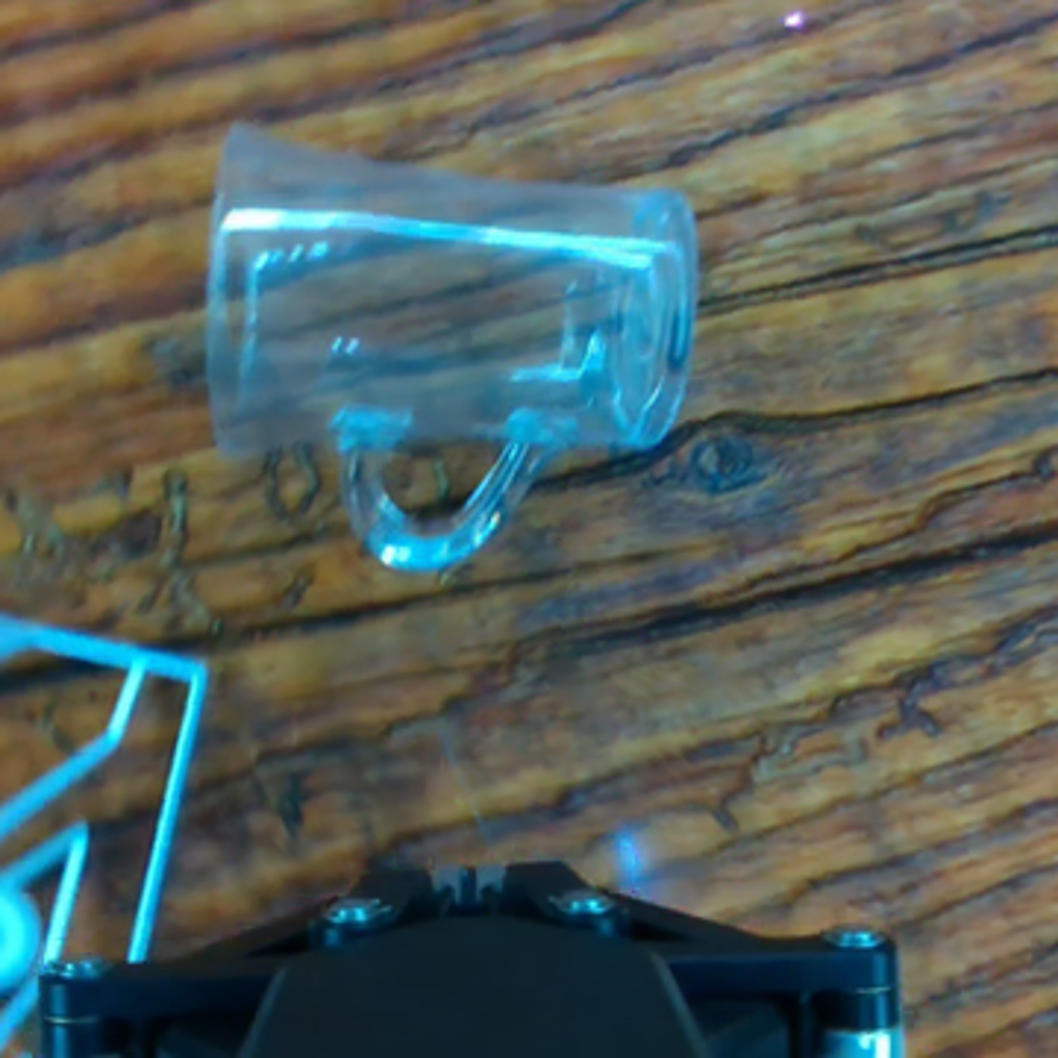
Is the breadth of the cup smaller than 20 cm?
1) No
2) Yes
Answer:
2
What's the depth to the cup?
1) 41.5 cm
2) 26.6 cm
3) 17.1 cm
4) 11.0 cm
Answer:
1
